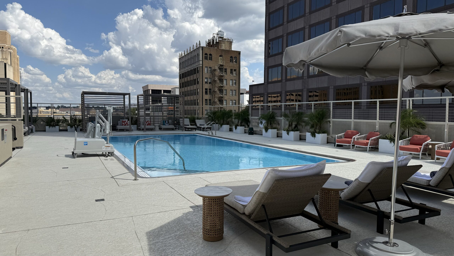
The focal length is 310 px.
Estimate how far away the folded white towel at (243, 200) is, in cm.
354.9
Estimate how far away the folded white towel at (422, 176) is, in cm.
509.4
